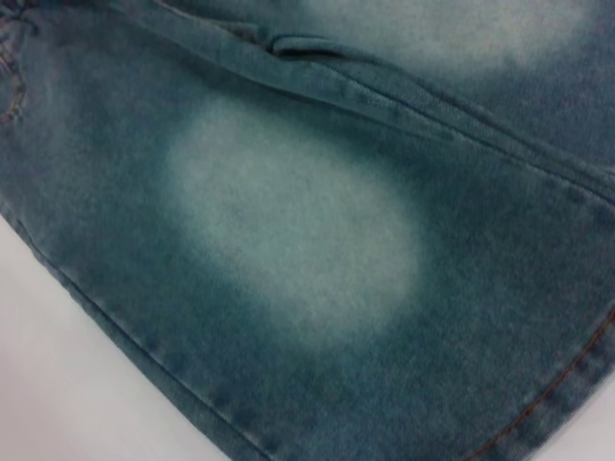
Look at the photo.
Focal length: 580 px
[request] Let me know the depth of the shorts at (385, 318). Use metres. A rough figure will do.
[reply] 0.27 m
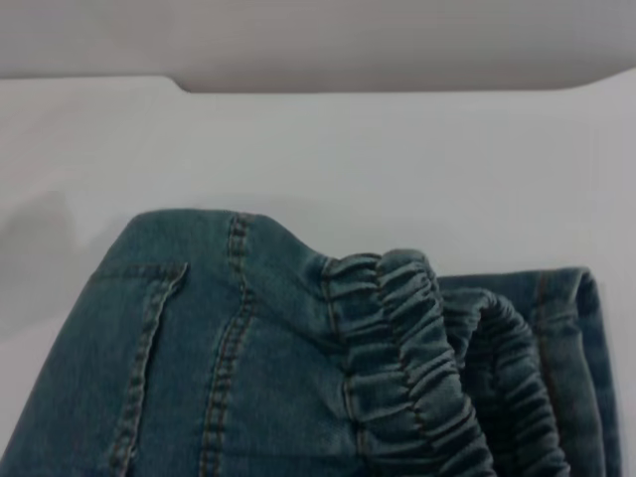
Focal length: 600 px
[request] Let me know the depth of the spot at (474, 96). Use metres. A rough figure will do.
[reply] 0.40 m
